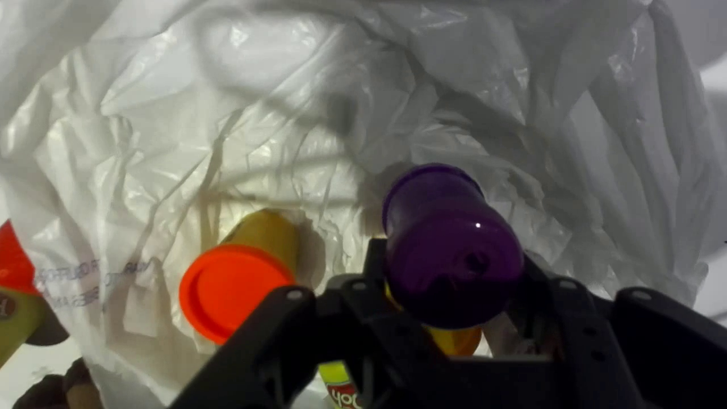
Of point (596, 55) and the purple cup at (451, 244), the one farther from the camera is point (596, 55).
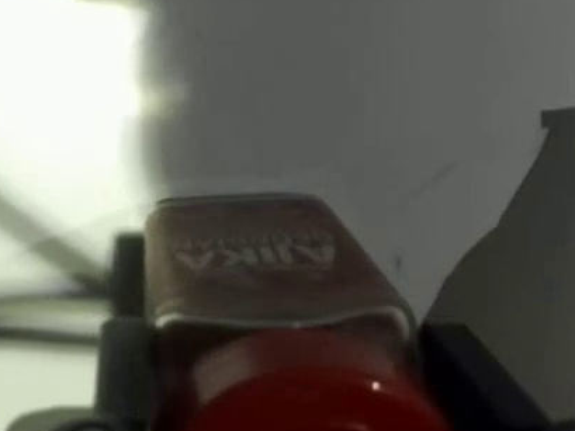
Of point (87, 89) and the red-capped bottle at (256, 259), the one farther from the camera is point (87, 89).
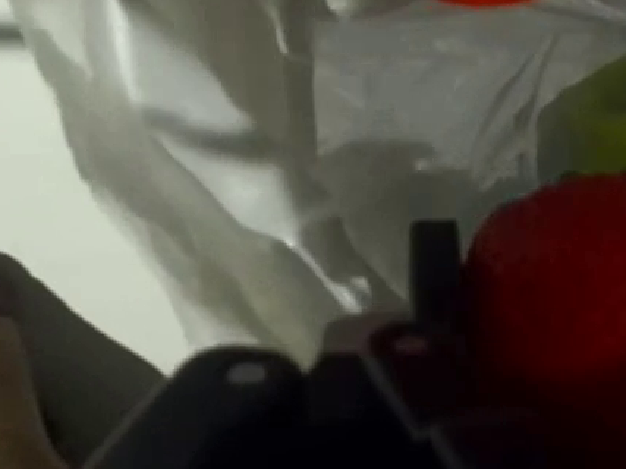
Of point (12, 412) and the red ball at (620, 324), the one farther from the camera is point (12, 412).
